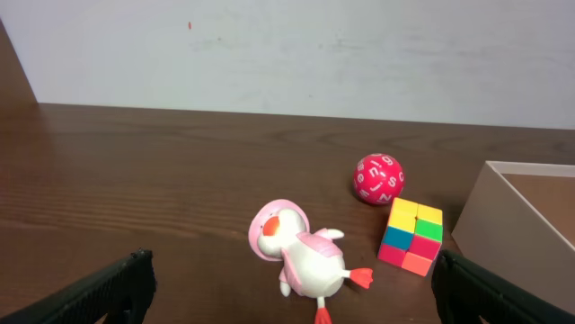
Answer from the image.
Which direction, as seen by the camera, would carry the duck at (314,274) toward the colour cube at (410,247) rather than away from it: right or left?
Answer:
right
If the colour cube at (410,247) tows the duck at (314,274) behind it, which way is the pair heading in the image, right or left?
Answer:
right
